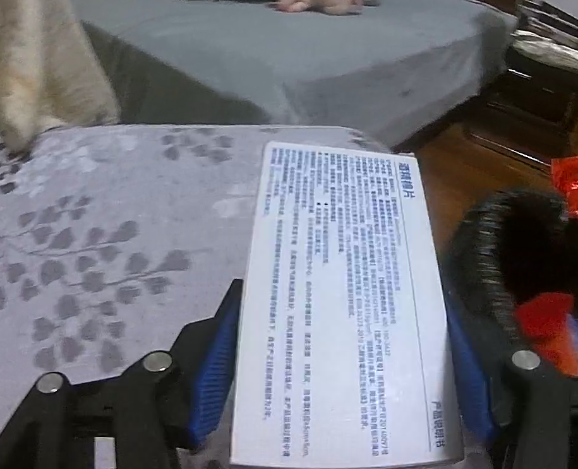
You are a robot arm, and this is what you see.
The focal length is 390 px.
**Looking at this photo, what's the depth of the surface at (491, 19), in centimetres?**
145.6 centimetres, roughly.

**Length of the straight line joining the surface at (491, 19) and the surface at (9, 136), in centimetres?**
About 192.4 centimetres apart.

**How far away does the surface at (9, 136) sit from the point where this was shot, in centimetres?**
The camera is 38.5 centimetres from the surface at (9, 136).

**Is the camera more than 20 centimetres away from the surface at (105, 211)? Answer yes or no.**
Yes

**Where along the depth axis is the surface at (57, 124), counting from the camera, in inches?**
Roughly 17.8 inches.

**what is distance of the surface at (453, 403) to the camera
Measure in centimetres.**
Depth: 8.5 centimetres.

